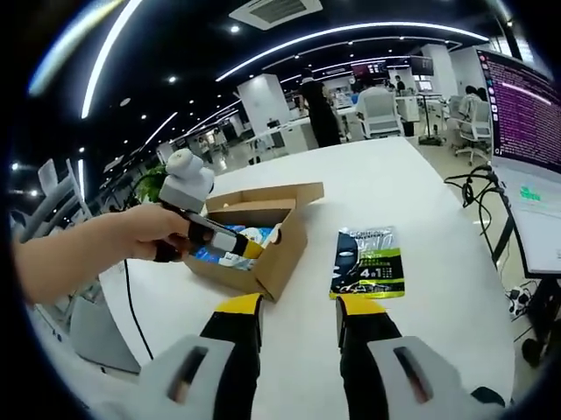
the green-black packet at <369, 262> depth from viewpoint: 28.7cm
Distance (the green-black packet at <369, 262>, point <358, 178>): 34.2cm
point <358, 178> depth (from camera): 55.8cm
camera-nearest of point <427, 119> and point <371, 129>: point <371, 129>
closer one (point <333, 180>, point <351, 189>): point <351, 189>
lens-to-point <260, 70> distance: 413.6cm
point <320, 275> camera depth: 30.8cm
